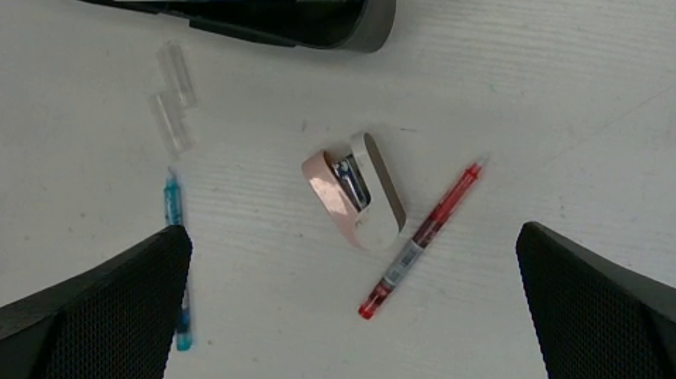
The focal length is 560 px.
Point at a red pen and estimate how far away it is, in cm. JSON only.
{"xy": [443, 210], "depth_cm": 32.1}
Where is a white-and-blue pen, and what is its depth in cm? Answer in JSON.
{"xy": [173, 188], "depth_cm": 35.9}
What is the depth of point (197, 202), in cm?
35.9
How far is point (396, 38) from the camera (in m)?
0.319
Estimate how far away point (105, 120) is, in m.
0.364
